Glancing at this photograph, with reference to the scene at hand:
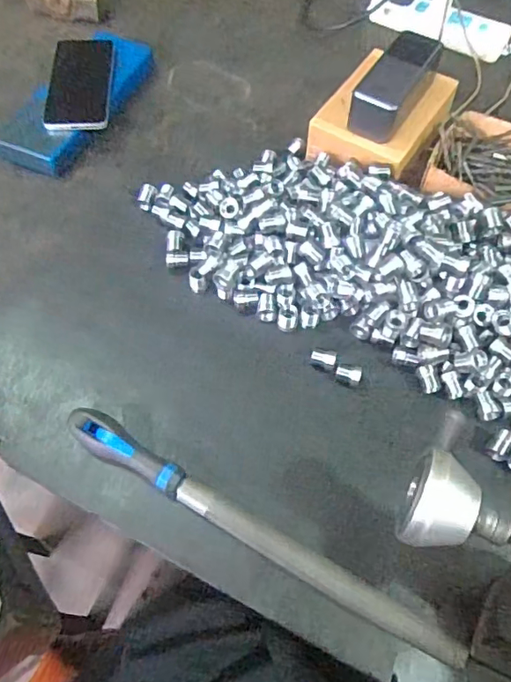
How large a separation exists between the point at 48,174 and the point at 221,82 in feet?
0.921

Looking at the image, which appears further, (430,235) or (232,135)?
(232,135)

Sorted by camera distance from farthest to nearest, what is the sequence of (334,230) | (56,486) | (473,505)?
(334,230) > (56,486) > (473,505)

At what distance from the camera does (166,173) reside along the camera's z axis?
2.053 feet

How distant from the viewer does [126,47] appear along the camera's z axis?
68.5 cm

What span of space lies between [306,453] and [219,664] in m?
0.220

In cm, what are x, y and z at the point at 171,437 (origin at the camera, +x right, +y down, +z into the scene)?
(-7.5, 8.6, 45.6)

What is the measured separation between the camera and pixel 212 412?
47.2cm

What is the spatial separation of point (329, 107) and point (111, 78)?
0.921ft

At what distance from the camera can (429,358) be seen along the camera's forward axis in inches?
18.58

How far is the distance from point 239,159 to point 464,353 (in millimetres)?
364

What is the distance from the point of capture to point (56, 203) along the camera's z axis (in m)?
0.590

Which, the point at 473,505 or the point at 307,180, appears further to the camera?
the point at 307,180

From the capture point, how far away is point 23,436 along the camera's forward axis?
0.459m

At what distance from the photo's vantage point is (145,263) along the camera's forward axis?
555mm

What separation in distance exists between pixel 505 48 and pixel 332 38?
0.812 ft

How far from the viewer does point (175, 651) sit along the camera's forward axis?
0.485 metres

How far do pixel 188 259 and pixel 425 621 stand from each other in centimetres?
39.1

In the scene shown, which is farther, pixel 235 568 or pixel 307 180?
pixel 307 180

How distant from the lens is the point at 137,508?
1.415 ft

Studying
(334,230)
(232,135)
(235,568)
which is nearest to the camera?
(235,568)

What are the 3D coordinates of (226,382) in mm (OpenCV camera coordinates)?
(-27, 40, 488)

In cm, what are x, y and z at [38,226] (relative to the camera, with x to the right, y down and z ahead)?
(-24.4, -12.9, 57.6)
